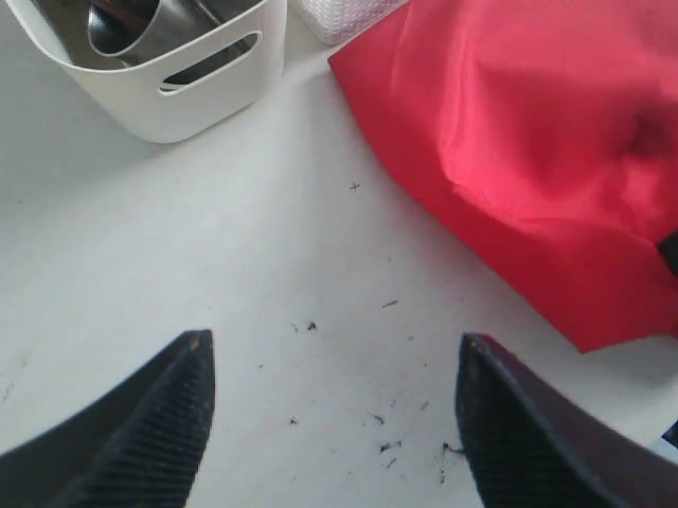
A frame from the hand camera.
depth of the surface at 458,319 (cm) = 43.6
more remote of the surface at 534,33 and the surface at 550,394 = surface at 534,33
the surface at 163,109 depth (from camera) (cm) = 37.8
